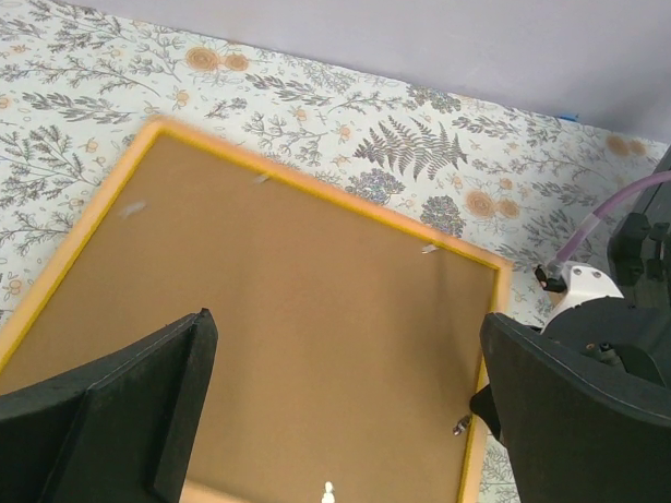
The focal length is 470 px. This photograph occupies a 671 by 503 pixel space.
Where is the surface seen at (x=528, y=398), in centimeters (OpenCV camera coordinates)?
(4.6, 3.5, 10.8)

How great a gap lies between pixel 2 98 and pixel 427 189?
1.547 ft

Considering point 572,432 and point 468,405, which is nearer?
point 572,432

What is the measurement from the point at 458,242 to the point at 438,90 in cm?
24.6

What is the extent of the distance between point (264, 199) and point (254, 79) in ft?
0.585

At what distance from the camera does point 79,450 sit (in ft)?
0.252

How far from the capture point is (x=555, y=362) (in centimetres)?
9.5

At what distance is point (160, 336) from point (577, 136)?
2.382 feet

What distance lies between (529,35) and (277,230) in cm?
40.0

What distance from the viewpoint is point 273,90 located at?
58.7 centimetres

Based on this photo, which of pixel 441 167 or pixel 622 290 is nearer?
pixel 622 290

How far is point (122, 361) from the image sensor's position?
0.330ft

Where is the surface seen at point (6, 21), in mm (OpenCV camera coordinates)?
(-368, -257, 539)

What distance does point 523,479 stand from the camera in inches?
4.40

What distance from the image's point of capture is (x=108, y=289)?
42.8cm

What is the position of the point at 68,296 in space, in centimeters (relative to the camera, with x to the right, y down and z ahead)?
(-23.5, 3.9, 41.9)

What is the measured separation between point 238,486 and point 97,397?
0.344 m

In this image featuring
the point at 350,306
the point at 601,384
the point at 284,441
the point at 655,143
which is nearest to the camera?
the point at 601,384

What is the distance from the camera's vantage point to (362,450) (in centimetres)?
41.6

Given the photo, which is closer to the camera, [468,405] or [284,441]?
[284,441]

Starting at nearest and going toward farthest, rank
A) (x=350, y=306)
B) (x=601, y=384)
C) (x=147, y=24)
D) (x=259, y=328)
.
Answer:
(x=601, y=384)
(x=259, y=328)
(x=350, y=306)
(x=147, y=24)

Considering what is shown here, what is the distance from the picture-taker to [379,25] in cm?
57.3

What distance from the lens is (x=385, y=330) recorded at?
47.4 cm
